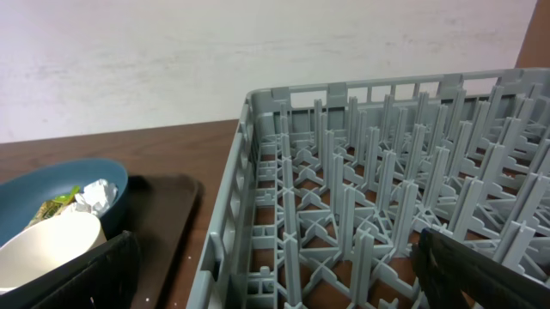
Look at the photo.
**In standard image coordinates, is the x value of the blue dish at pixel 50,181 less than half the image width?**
Yes

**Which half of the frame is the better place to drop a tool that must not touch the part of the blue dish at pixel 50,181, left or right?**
Right

